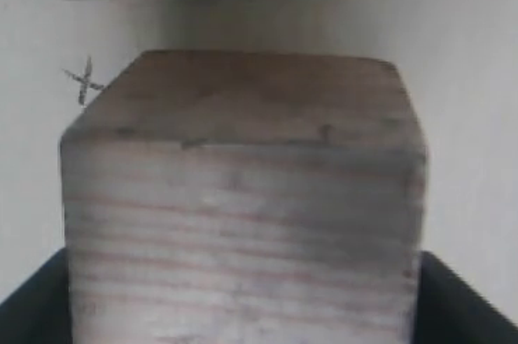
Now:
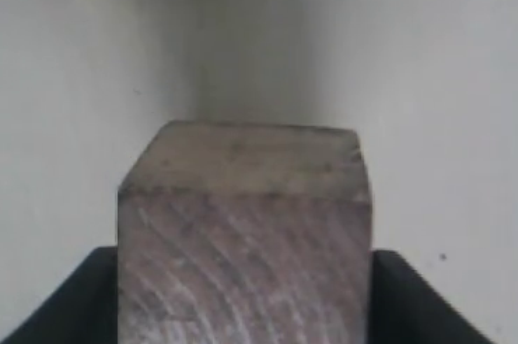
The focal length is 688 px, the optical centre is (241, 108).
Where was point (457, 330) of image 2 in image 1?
on the gripper
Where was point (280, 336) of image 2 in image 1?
moved
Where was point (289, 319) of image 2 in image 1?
moved
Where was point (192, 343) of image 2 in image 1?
moved
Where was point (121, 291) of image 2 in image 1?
on the gripper
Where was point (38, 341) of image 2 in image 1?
on the gripper
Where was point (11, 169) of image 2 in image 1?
out of view
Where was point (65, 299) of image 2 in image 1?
on the gripper
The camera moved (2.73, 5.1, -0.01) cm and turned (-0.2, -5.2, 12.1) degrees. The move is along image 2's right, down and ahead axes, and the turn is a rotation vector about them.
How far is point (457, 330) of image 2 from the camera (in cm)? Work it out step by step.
Same point in image 1: it moves with the camera, so can't triangulate
Estimated depth ~ 8.6 cm
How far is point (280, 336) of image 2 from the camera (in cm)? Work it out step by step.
Same point in image 1: it moved, so can't triangulate
Estimated depth ~ 8.7 cm
